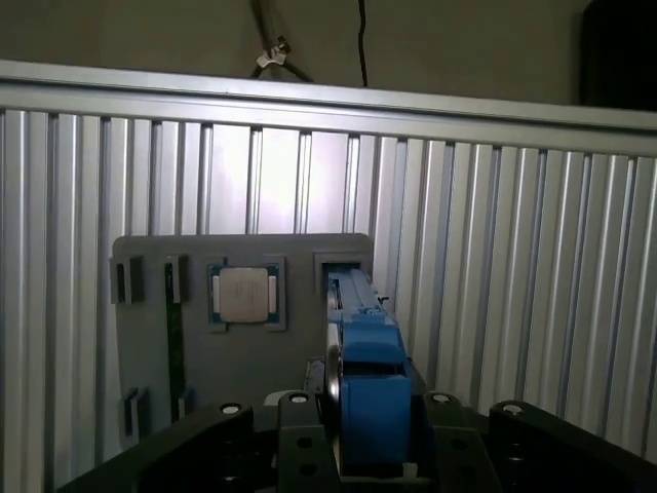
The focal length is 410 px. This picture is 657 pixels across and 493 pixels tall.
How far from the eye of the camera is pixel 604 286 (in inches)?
13.72

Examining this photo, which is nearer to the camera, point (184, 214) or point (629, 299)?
point (184, 214)

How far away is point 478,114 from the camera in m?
0.330

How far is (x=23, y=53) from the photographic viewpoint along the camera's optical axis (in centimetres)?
103.3

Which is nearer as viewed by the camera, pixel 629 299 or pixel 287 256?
pixel 287 256

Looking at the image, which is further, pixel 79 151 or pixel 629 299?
pixel 629 299

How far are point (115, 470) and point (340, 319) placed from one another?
8.6cm

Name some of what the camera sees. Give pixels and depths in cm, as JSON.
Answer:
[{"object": "square processor chip", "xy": [247, 296], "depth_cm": 31.1}]

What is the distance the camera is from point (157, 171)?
32.1cm

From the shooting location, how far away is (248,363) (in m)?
0.328

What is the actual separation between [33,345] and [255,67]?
35.55 inches

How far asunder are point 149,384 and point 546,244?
0.349 m

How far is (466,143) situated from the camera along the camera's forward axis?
33.2 cm

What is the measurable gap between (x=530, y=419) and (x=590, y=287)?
299 millimetres

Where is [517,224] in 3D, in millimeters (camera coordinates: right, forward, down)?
(159, 340, -23)

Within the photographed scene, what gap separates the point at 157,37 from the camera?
40.73 inches

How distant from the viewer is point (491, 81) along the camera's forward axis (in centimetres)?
107.5

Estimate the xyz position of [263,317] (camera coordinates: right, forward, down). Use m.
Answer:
(-0.051, 0.314, 0.051)
